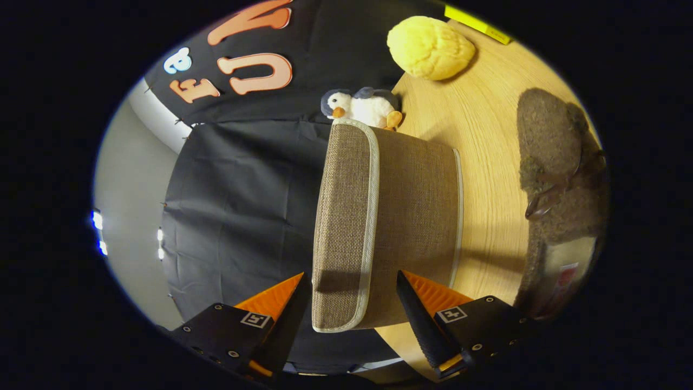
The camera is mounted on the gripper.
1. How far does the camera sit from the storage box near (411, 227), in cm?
18.0 cm
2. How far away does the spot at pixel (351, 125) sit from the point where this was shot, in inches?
6.4 in
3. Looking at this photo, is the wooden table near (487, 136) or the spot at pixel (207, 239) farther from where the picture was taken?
The spot at pixel (207, 239)
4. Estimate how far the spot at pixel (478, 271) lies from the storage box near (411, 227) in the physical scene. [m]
0.111 m
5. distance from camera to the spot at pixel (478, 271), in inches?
6.2 in
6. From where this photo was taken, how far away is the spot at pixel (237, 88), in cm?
53.4 cm
